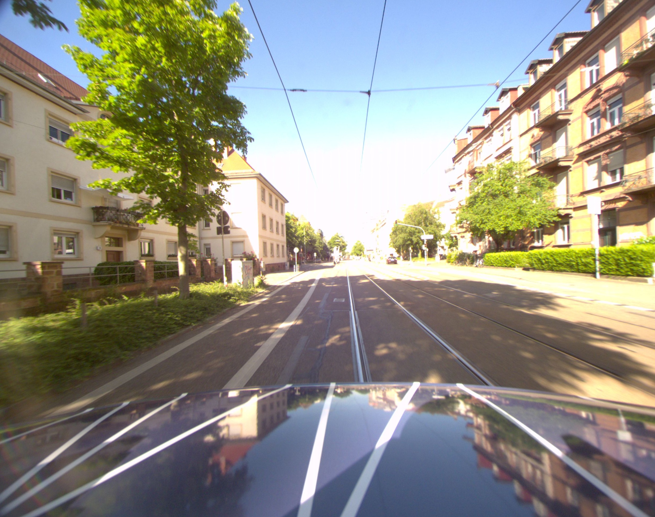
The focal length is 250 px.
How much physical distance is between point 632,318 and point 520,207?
14452mm

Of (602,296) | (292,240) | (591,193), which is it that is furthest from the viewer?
(292,240)

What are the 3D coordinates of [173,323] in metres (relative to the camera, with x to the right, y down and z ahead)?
(-3.52, 1.48, 5.74)

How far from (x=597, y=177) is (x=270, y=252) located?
28579 millimetres

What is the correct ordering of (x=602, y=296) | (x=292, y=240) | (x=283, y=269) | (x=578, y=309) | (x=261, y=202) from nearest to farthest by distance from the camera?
(x=578, y=309) → (x=602, y=296) → (x=261, y=202) → (x=283, y=269) → (x=292, y=240)

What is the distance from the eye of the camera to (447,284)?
44.0 ft

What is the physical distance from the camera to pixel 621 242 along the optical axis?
592 inches

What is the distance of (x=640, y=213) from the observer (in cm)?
1401

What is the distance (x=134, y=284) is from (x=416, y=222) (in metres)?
50.0

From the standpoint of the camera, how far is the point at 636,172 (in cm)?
1414

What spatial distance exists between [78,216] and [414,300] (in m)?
18.2

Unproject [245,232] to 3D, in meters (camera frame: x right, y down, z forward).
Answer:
(-8.28, -2.68, 25.37)

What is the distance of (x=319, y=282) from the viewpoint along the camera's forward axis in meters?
16.5

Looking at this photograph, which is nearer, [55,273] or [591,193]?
[55,273]

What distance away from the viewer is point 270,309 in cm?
852

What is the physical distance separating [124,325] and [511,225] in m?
21.9

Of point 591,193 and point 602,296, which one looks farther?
point 591,193

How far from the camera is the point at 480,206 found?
68.4 ft

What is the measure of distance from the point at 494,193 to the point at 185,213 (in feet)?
72.2

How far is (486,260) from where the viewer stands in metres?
21.3

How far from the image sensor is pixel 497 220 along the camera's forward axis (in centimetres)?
1873

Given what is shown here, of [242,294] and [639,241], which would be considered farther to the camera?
[639,241]

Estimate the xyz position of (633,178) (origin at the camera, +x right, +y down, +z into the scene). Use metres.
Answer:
(18.20, -4.73, 14.26)
